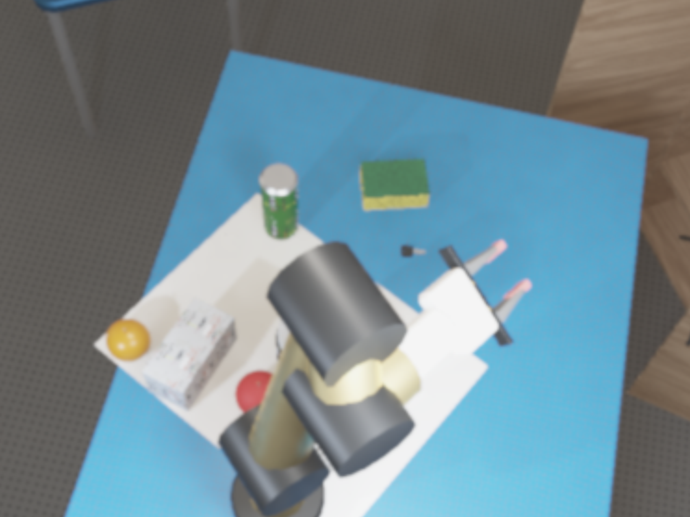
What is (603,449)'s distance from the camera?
1.41 metres

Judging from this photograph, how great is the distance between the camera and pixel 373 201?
156.6cm

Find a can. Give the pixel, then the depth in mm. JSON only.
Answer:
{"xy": [279, 201], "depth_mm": 1457}

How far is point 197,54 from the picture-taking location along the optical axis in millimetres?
2694

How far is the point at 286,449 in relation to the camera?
110.9 centimetres

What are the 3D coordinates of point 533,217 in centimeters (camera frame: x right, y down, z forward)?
(29.5, -6.4, 159.3)

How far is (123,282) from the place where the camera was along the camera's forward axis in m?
2.37

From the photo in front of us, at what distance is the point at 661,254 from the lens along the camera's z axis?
2434 mm

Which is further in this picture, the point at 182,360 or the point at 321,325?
the point at 182,360

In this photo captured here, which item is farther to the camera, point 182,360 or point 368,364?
point 182,360

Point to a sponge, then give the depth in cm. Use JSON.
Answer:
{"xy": [394, 184], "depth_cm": 156.7}

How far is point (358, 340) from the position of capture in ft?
2.96

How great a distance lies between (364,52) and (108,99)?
0.66 meters

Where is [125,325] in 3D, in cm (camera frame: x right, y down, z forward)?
(-29.9, 9.2, 142.1)

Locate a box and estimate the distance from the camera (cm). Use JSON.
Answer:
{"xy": [190, 354], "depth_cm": 138.4}

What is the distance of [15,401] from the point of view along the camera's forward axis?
7.284 feet

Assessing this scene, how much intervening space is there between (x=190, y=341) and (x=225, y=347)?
0.06m

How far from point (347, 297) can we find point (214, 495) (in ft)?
1.81

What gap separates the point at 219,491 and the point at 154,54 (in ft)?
5.23
